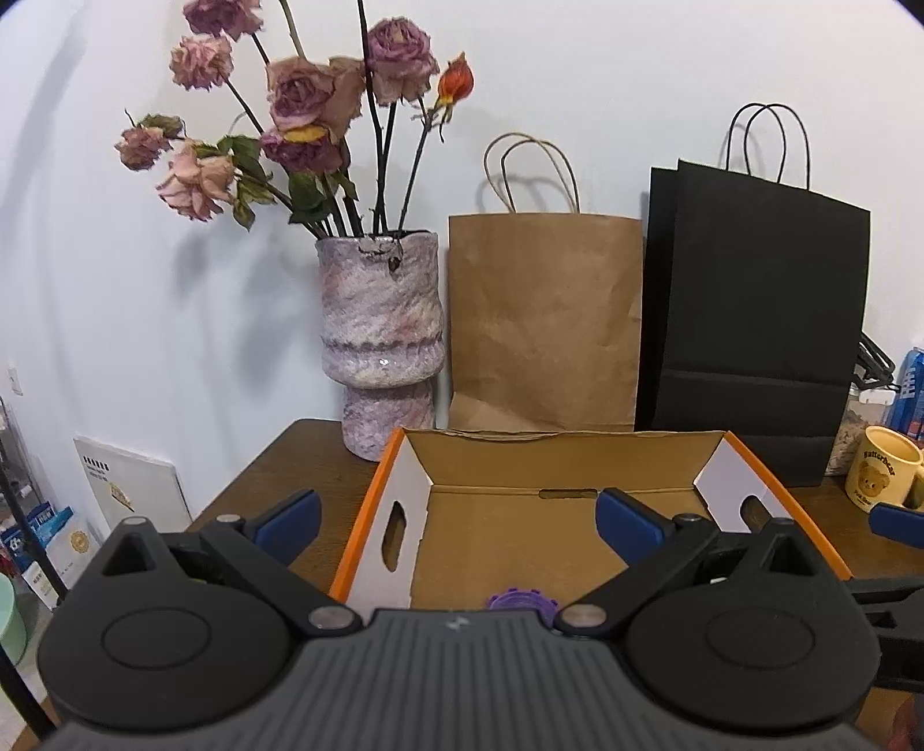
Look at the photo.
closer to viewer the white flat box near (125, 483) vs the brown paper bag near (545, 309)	The brown paper bag.
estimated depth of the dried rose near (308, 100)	24.6 centimeters.
